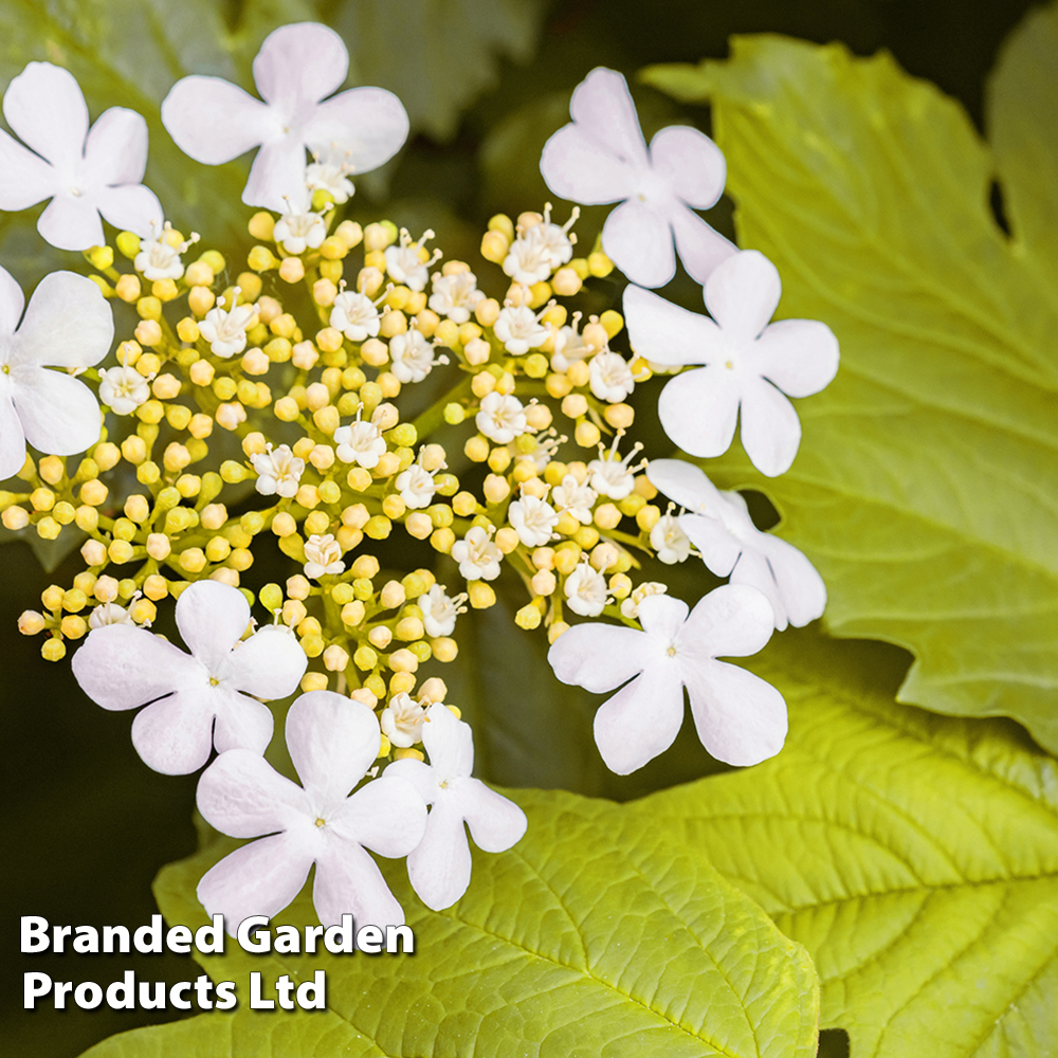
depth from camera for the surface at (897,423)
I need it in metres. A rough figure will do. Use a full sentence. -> In this image, the depth of the surface at (897,423) is roughly 0.16 m.
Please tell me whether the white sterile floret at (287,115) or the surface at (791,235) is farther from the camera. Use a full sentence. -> Looking at the white sterile floret at (287,115) and the surface at (791,235), the one further back is the surface at (791,235).
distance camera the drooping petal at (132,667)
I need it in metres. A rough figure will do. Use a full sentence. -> The range from the camera to the drooping petal at (132,667) is 0.11 m.
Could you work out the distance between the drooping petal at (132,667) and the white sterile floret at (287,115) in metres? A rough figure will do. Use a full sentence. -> The segment joining the drooping petal at (132,667) and the white sterile floret at (287,115) has a length of 0.05 m.
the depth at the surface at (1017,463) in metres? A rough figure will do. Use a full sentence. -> Relative to the camera, the surface at (1017,463) sits at a depth of 0.17 m.
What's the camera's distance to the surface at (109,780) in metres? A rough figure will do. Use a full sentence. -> Along the camera's viewing axis, the surface at (109,780) is 0.16 m out.
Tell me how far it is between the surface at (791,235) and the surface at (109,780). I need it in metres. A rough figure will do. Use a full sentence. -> The segment joining the surface at (791,235) and the surface at (109,780) has a length of 0.09 m.
